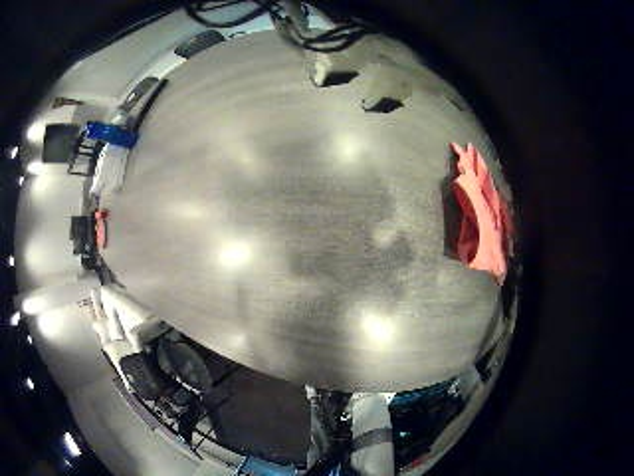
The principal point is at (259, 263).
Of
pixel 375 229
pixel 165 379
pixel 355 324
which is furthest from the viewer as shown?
pixel 165 379

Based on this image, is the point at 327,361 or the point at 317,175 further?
the point at 327,361

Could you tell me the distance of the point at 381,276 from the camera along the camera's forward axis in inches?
6.13

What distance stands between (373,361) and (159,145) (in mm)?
676

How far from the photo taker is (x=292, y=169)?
0.599 feet

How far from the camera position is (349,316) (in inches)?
6.96

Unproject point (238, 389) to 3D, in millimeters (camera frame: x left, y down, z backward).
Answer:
(213, 1411, -1339)

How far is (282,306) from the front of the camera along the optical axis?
0.212 meters

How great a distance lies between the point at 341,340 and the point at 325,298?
2.80 inches

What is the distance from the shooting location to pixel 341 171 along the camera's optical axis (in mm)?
158

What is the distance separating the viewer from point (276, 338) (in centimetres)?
22.3

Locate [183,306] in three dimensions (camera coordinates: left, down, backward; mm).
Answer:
(164, 93, -299)

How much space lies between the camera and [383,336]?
0.519 ft

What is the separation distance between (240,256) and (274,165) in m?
0.147

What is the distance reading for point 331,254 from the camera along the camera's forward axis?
178 millimetres

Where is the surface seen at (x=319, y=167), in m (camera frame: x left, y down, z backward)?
(-0.084, -0.130, -0.168)

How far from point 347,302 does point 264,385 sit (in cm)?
153.3

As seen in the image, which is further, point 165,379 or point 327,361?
point 165,379

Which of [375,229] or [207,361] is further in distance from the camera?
[207,361]

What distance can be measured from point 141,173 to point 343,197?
1.734 feet

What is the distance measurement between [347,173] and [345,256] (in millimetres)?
110

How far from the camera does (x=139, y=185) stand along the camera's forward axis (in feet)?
1.102

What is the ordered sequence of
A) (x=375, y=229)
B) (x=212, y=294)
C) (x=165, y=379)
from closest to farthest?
(x=375, y=229) → (x=212, y=294) → (x=165, y=379)
